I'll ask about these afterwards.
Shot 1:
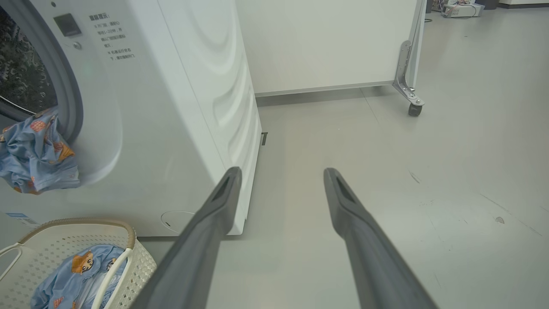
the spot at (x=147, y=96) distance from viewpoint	26.8 centimeters.
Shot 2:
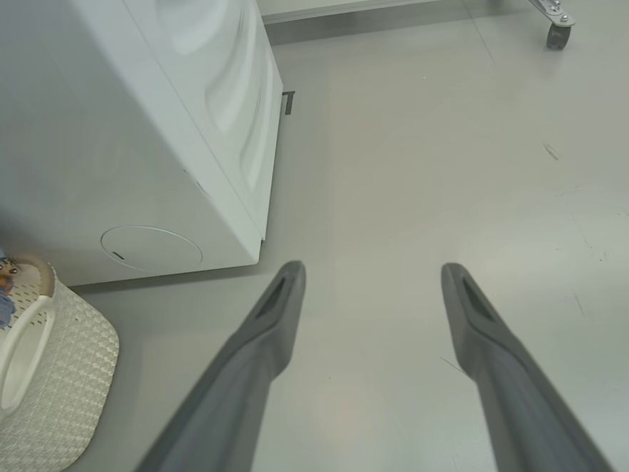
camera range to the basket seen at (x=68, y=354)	38.9 centimeters.
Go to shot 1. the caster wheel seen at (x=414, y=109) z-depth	79.9 centimeters.
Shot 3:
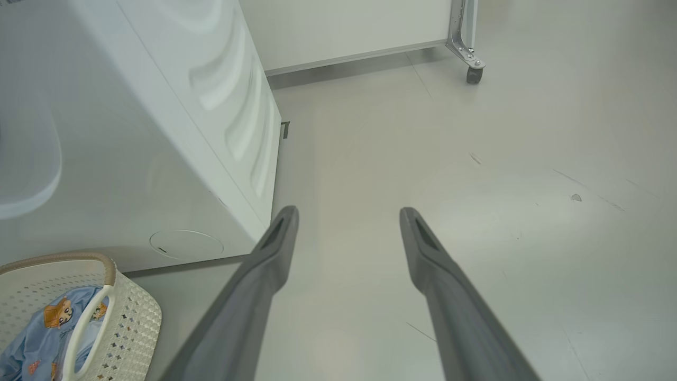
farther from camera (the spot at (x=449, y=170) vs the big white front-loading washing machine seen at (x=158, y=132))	The spot at (x=449, y=170).
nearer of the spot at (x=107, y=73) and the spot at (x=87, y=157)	The spot at (x=107, y=73).
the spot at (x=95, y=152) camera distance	28.1 centimeters.
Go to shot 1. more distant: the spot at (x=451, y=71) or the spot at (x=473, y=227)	The spot at (x=451, y=71).
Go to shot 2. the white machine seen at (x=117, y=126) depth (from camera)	30.4 centimeters.
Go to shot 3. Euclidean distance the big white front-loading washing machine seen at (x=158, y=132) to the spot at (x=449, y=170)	54.8 centimeters.
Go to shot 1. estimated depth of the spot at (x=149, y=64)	24.2 centimeters.
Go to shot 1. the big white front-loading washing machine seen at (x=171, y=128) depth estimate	30.0 centimeters.
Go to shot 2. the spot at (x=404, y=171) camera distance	57.6 centimeters.
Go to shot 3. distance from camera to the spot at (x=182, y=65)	31.7 centimeters.
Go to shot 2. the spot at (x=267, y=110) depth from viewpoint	60.7 centimeters.
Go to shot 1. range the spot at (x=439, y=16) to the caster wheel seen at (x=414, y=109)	207.4 centimeters.
